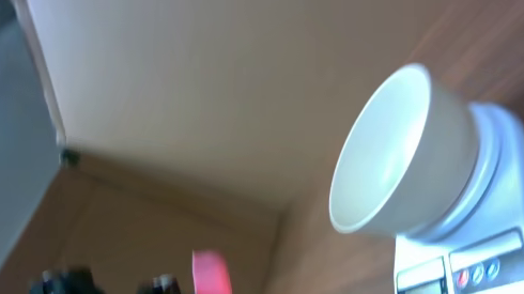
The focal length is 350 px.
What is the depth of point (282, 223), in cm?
106.7
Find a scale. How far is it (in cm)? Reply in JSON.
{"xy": [475, 272], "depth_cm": 26.6}
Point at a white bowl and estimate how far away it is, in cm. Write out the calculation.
Position in the image: (415, 184)
Endpoints: (370, 232), (442, 88)
Span in the image = √((442 - 370)² + (232 - 88)²) = 161 px
Real span ≈ 13.0 cm
Distance from the camera = focal length · real span / span in the image = 350 · 13.0 / 161 = 28.3 cm
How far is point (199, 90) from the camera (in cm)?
80.5
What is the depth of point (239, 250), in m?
1.074
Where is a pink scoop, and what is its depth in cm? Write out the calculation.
Position in the image: (211, 281)
Endpoints: (195, 286), (229, 281)
Span in the image = √((229 - 195)² + (286 - 281)²) = 34 px
Real span ≈ 3.7 cm
Distance from the camera = focal length · real span / span in the image = 350 · 3.7 / 34 = 38.1 cm
